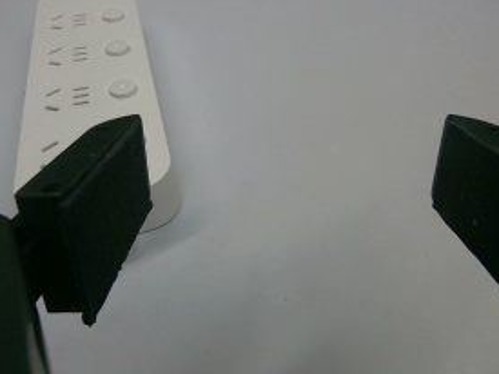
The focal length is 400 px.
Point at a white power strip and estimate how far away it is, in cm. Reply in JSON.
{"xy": [89, 78], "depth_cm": 22.0}
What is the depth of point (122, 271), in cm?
17.7
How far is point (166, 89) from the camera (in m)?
0.269
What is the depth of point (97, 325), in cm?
16.0
